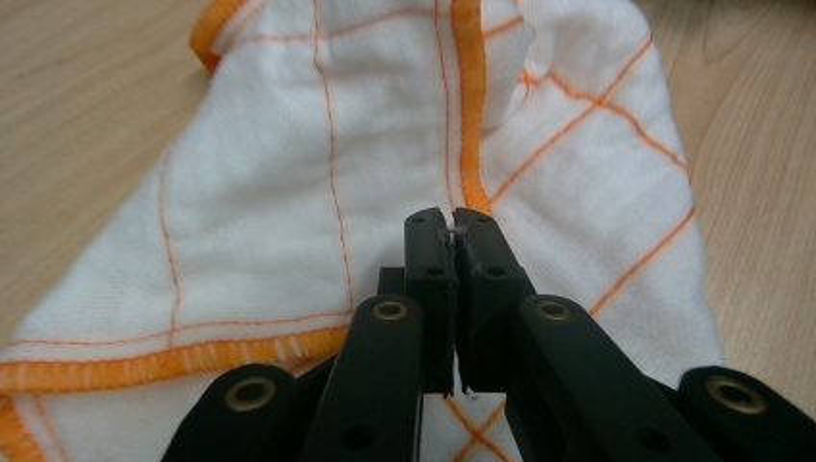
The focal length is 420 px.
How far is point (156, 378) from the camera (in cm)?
10.3
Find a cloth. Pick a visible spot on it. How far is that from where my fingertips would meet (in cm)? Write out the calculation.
Where the fingertips would meet: at (443, 259), depth ≈ 11.4 cm
Cloth: at (391, 108), depth ≈ 12.4 cm
Forward = object depth - fingertip depth = 12.4 - 11.4 = 1.0 cm
Right of the fingertips ≈ -1.5 cm
Down from the fingertips ≈ -4.4 cm
Total distance = √(forward² + right² + down²) = √(1.0² + (-1.5)² + (-4.4)²) = 4.8 cm
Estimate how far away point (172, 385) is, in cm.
11.0
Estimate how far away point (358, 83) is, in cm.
12.1
